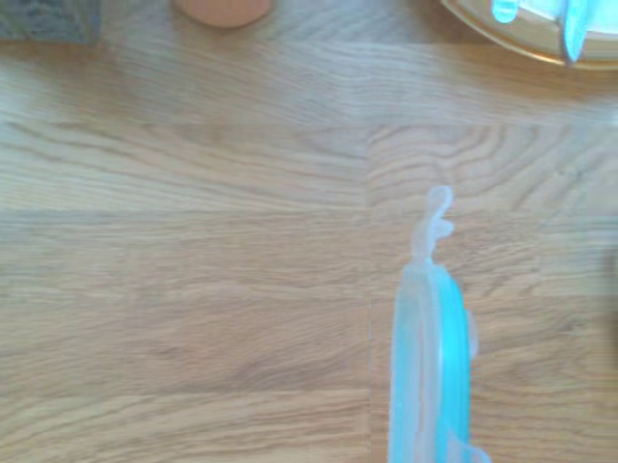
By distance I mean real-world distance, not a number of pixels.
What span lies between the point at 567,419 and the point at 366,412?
0.113m

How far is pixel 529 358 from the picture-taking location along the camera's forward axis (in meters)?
0.331

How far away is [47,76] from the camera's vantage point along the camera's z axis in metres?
0.334

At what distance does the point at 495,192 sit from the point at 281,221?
128mm

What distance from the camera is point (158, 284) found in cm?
32.3

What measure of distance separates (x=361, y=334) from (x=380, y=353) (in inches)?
0.60

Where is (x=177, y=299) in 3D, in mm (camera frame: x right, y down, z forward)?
(-78, 36, 322)

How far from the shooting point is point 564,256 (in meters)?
0.341

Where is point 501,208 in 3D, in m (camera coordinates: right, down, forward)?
(0.108, -0.016, 0.342)

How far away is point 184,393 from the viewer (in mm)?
316

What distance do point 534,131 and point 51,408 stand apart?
1.034 feet

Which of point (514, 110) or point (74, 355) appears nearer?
point (74, 355)

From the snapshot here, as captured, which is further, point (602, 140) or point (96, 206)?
point (602, 140)

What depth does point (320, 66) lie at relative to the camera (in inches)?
13.63

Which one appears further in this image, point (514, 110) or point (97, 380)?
point (514, 110)

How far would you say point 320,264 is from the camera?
330mm

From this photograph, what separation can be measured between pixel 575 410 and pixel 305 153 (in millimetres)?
211

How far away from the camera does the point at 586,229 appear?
344 mm

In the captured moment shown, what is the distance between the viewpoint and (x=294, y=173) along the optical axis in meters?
0.336

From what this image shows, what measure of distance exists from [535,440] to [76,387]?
0.829 ft

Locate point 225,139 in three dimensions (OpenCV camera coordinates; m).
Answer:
(-0.053, -0.056, 0.336)
